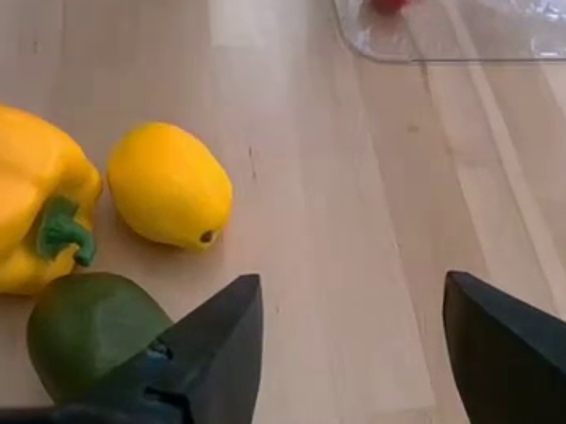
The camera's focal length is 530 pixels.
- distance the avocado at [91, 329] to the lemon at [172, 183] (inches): 2.9
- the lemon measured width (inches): 2.5
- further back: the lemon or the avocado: lemon
